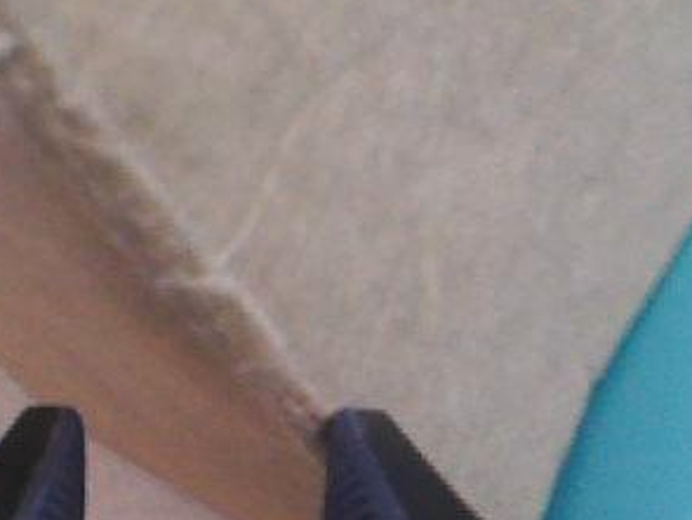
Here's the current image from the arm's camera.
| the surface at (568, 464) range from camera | 21.2 cm. |
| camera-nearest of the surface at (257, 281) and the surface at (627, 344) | The surface at (257, 281). |
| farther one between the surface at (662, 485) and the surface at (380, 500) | The surface at (662, 485). |
